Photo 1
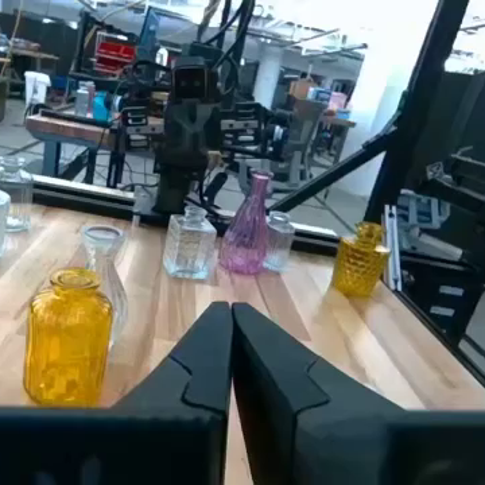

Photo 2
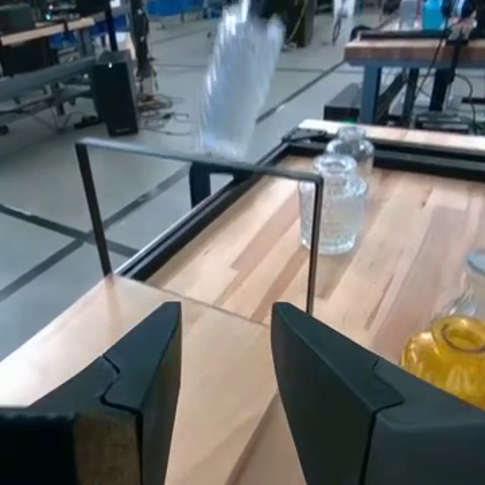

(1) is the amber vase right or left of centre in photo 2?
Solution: Right.
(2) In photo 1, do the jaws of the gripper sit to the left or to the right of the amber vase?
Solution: Right.
